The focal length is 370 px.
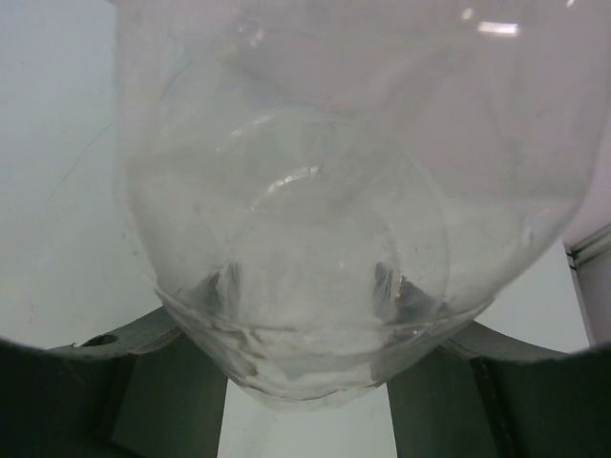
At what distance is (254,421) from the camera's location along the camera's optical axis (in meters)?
0.298

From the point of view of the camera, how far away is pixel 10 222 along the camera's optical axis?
32.0cm

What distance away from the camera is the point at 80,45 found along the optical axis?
1.587ft

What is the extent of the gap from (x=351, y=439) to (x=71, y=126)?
1.396 ft

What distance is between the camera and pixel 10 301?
0.286 m

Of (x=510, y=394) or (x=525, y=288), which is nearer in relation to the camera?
(x=510, y=394)

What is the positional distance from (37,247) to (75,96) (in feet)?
0.685

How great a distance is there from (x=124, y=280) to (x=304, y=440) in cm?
20.5

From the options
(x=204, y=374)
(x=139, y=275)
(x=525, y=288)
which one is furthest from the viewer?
(x=525, y=288)

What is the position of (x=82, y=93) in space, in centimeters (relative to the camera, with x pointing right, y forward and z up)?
(-26.9, 43.7, 16.4)

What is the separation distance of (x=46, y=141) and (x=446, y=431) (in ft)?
1.472

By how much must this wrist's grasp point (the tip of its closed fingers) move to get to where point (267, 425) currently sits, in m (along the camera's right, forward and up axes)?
(-0.033, 0.150, -0.139)

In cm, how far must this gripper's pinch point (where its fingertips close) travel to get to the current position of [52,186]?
32.5

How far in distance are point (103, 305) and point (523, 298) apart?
1.648ft

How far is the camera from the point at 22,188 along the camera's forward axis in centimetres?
34.2

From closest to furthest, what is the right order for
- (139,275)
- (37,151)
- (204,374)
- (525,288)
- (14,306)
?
(204,374), (14,306), (139,275), (37,151), (525,288)

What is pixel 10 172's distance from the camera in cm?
34.7

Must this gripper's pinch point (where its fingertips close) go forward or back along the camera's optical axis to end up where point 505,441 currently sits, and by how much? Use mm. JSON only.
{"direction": "back", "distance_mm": 93}

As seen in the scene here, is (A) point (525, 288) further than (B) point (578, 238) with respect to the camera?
No

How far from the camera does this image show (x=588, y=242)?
2.095ft

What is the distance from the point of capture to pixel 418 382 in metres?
0.089

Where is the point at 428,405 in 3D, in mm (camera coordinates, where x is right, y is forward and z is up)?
(26, 82, -38)

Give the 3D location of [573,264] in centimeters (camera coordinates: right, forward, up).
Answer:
(45.3, 63.5, -5.7)

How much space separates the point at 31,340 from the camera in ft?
0.903

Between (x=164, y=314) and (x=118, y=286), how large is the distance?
0.258 meters

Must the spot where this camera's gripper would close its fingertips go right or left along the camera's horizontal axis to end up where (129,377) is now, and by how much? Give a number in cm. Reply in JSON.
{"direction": "left", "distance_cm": 2.7}

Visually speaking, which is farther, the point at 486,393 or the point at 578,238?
the point at 578,238
